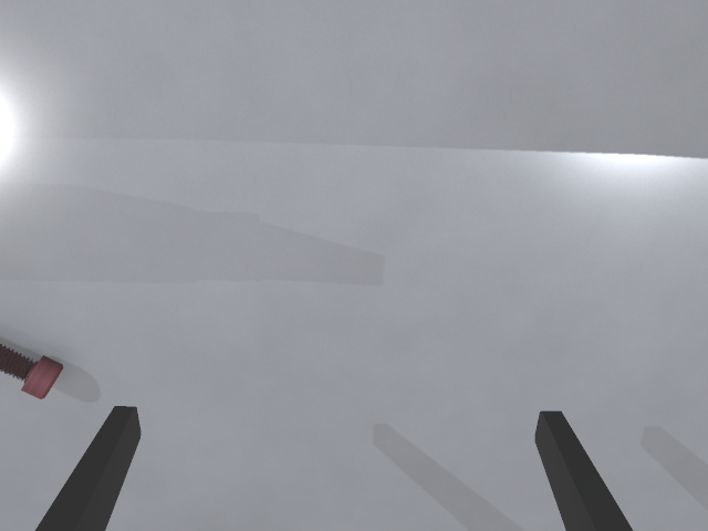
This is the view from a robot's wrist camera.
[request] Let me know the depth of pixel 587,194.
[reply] The camera is 8.7 inches from pixel 587,194.
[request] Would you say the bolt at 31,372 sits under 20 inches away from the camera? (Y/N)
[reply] Y.
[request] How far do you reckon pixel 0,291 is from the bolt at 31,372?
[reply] ~1.3 inches
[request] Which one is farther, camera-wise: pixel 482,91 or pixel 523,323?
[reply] Pixel 523,323, I'd say.
